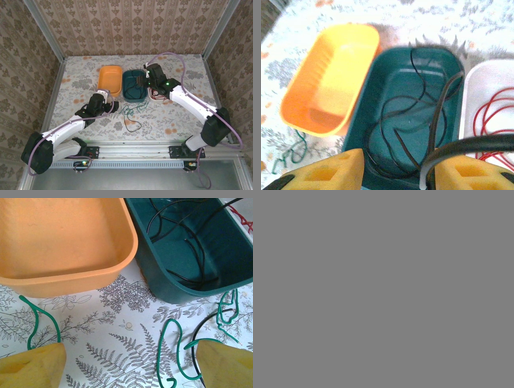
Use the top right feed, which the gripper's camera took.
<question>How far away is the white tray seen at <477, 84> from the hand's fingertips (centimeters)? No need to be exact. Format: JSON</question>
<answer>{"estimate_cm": 25}</answer>
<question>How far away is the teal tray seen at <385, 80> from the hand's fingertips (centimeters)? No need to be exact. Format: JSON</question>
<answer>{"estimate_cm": 26}</answer>
